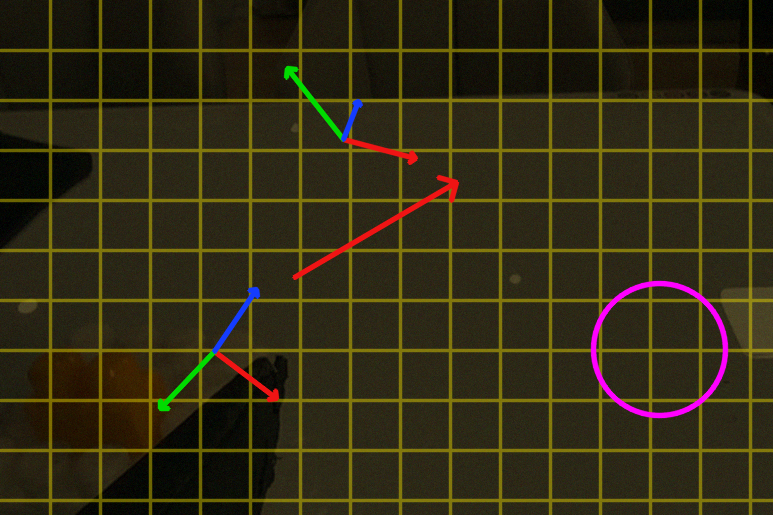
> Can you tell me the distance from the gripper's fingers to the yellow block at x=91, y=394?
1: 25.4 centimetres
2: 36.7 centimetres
2
